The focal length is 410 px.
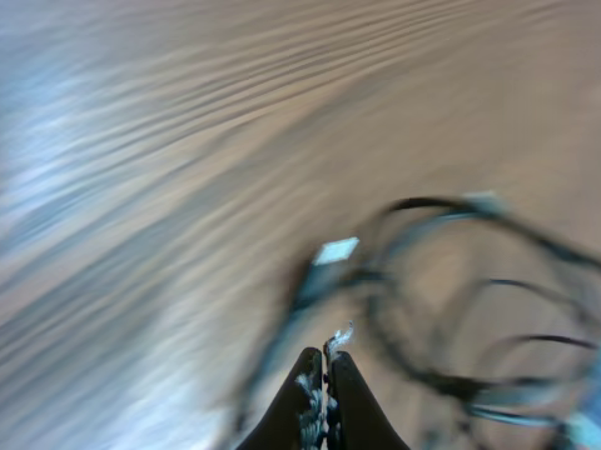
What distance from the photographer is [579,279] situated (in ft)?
1.618

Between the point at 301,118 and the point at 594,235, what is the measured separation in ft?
1.656

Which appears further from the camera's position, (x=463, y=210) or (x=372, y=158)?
(x=463, y=210)

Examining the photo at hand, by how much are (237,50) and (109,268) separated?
104 millimetres

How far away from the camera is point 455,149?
0.288 meters

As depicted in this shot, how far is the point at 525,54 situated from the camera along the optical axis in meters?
0.343

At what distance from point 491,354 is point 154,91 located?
348 millimetres

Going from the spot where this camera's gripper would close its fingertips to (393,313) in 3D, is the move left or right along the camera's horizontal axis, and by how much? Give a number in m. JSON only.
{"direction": "right", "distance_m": 0.055}

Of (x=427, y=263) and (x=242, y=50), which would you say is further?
(x=427, y=263)

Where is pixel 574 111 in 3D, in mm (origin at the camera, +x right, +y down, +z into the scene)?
(305, -127, 429)

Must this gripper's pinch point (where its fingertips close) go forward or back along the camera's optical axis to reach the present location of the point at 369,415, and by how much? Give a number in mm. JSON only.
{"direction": "back", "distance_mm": 33}

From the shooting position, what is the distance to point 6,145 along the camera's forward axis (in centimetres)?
13.4

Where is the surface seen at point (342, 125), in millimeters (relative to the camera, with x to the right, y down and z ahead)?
(23, -54, 219)

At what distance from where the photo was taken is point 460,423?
334 millimetres

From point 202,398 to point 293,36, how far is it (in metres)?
0.173

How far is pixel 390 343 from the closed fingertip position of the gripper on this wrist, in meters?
0.182

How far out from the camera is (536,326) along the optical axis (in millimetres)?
419

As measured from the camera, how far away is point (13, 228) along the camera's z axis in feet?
0.449

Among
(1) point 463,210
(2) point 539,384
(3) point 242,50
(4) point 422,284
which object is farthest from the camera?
(2) point 539,384

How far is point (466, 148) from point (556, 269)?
0.801 feet

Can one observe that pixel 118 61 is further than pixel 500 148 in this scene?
No

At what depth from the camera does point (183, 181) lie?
17.0 centimetres

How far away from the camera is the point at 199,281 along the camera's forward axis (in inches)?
7.01

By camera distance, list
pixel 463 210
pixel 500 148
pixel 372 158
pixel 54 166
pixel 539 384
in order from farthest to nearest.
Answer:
pixel 539 384 → pixel 500 148 → pixel 463 210 → pixel 372 158 → pixel 54 166

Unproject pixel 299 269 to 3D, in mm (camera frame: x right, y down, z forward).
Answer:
(0, 23, 211)

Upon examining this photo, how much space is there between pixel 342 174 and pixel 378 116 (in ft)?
0.146

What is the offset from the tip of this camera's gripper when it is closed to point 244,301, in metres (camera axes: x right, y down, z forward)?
(-0.032, 0.002, 0.098)
